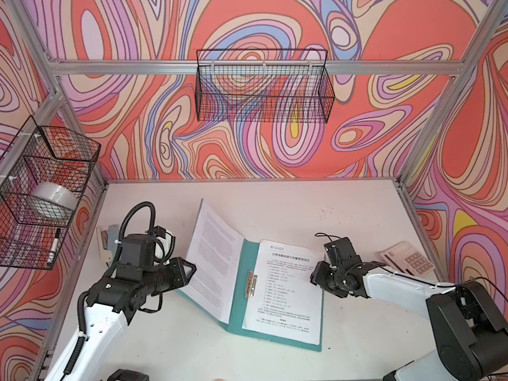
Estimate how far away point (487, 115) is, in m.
0.851
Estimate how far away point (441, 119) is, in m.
1.058
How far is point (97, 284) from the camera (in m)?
0.546
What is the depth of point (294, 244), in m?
1.046
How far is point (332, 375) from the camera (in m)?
0.804
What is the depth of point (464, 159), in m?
0.920
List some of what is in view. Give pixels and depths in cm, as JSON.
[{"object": "white tape roll", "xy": [61, 194], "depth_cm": 77.2}]
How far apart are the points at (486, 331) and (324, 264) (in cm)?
41.5
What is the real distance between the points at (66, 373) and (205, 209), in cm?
56.5
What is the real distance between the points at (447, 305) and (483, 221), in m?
0.540
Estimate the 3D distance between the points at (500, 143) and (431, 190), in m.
0.313
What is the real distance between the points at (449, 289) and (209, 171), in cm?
91.9
